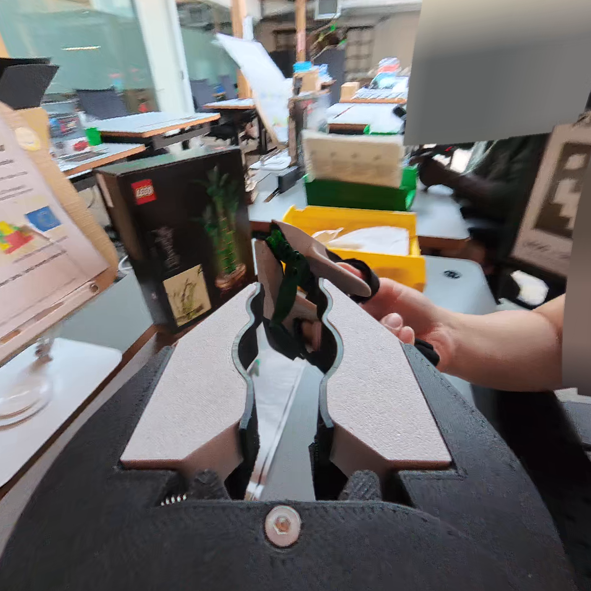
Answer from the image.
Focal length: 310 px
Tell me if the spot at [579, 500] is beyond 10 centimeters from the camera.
yep

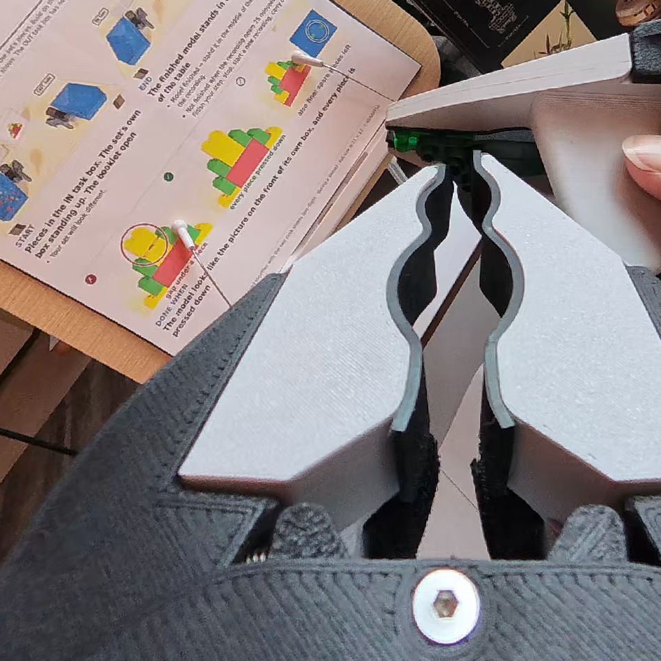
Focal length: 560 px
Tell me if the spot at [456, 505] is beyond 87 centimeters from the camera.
nope

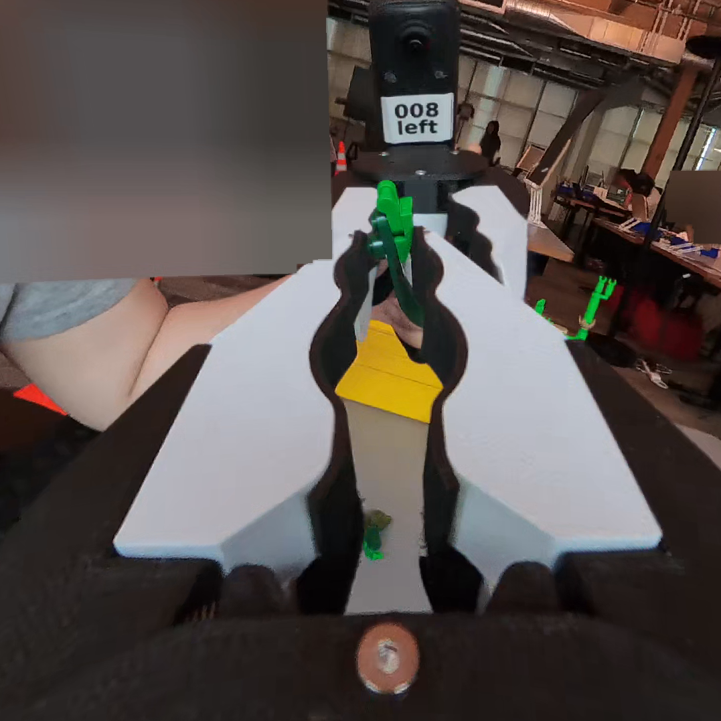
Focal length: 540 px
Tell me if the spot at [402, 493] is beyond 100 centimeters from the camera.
nope

